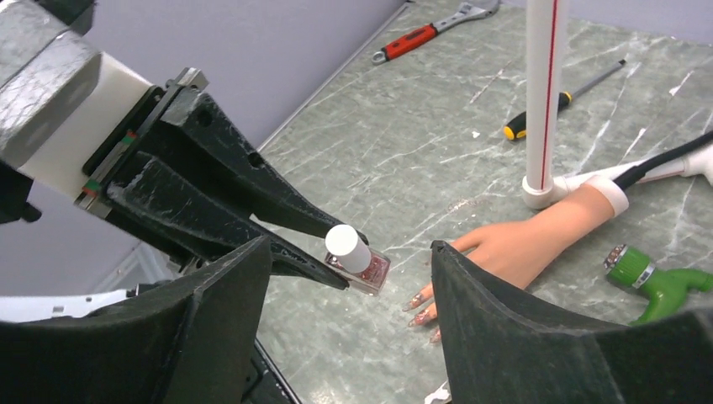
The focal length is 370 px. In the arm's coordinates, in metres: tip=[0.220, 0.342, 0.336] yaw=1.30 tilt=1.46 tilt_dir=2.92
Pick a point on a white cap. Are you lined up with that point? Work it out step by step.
White cap: pixel (345, 244)
Spot straight below the gripper: (469, 367)
Offset right in the image ≈ -0.009 m
Offset up in the image ≈ 0.011 m
Image right, in the arm's axes = (cos(yaw), sin(yaw)) = (cos(1.30), sin(1.30)) = (0.267, 0.964)
Image up, in the arm's axes = (-sin(yaw), cos(yaw)) = (-0.964, 0.267)
Move = offset right × image right + offset up × image up = -0.009 × (0.267, 0.964) + 0.011 × (-0.964, 0.267) = (-0.013, -0.006) m
New position = tip + move = (0.220, 0.342) + (-0.013, -0.006) = (0.207, 0.336) m
Length of the move = √((-0.013)² + (-0.006)²) = 0.014 m
Lined up (within 0.02 m)? 0.014 < 0.02, so yes
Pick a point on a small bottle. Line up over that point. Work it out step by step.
Small bottle: pixel (360, 263)
Spot straight below the gripper: (469, 367)
Offset right in the image ≈ -0.009 m
Offset up in the image ≈ 0.008 m
Image right, in the arm's axes = (cos(yaw), sin(yaw)) = (cos(1.30), sin(1.30)) = (0.267, 0.964)
Image up, in the arm's axes = (-sin(yaw), cos(yaw)) = (-0.964, 0.267)
Move = offset right × image right + offset up × image up = -0.009 × (0.267, 0.964) + 0.008 × (-0.964, 0.267) = (-0.010, -0.007) m
New position = tip + move = (0.220, 0.342) + (-0.010, -0.007) = (0.210, 0.335) m
Length of the move = √((-0.010)² + (-0.007)²) = 0.012 m
Lined up already (within 0.02 m)? 0.012 < 0.02, so yes
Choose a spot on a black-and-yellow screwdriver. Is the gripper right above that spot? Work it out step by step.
Black-and-yellow screwdriver: pixel (515, 128)
Spot straight below the gripper: (469, 367)
Offset right in the image ≈ 0.111 m
Offset up in the image ≈ 0.291 m
Image right, in the arm's axes = (cos(yaw), sin(yaw)) = (cos(1.30), sin(1.30)) = (0.267, 0.964)
Image up, in the arm's axes = (-sin(yaw), cos(yaw)) = (-0.964, 0.267)
Move = offset right × image right + offset up × image up = 0.111 × (0.267, 0.964) + 0.291 × (-0.964, 0.267) = (-0.251, 0.185) m
New position = tip + move = (0.220, 0.342) + (-0.251, 0.185) = (-0.031, 0.527) m
Length of the move = √((-0.251)² + 0.185²) = 0.312 m
Lined up (within 0.02 m)? 0.312 ≥ 0.02, so no
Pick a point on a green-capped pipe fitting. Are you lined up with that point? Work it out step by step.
Green-capped pipe fitting: pixel (664, 285)
Spot straight below the gripper: (469, 367)
Offset right in the image ≈ 0.200 m
Offset up in the image ≈ 0.059 m
Image right, in the arm's axes = (cos(yaw), sin(yaw)) = (cos(1.30), sin(1.30)) = (0.267, 0.964)
Image up, in the arm's axes = (-sin(yaw), cos(yaw)) = (-0.964, 0.267)
Move = offset right × image right + offset up × image up = 0.200 × (0.267, 0.964) + 0.059 × (-0.964, 0.267) = (-0.003, 0.209) m
New position = tip + move = (0.220, 0.342) + (-0.003, 0.209) = (0.217, 0.551) m
Length of the move = √((-0.003)² + 0.209²) = 0.209 m
Lined up (within 0.02 m)? 0.209 ≥ 0.02, so no
